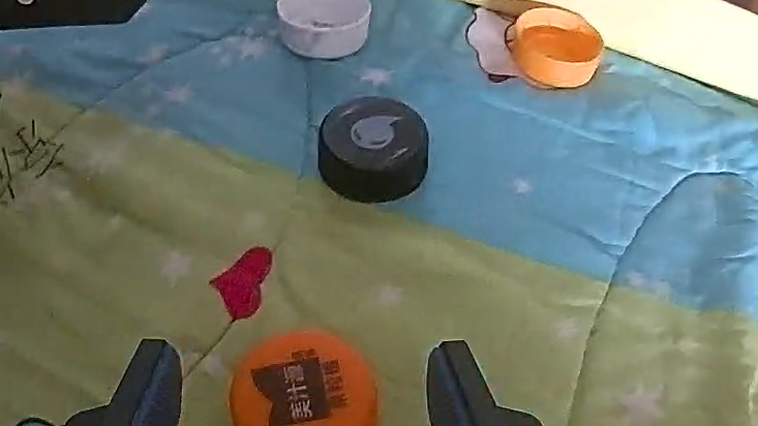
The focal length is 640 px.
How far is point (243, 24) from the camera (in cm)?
21.7
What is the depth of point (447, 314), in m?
0.14
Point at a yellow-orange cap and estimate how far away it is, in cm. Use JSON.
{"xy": [556, 47], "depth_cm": 19.4}
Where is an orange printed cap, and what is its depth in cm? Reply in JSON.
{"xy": [303, 403], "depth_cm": 12.0}
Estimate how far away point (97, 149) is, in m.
0.18
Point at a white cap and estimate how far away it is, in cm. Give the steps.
Location: (324, 18)
Endpoints: (278, 21), (369, 21)
Span in pixels = 369 - 278 = 91 px
True span ≈ 2.9 cm
Distance = focal length × true span / span in pixels = 640 × 2.9 / 91 = 20.4 cm
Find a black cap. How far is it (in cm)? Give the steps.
Location: (373, 147)
Endpoints: (316, 150), (429, 150)
Span in pixels = 429 - 316 = 113 px
True span ≈ 2.9 cm
Distance = focal length × true span / span in pixels = 640 × 2.9 / 113 = 16.4 cm
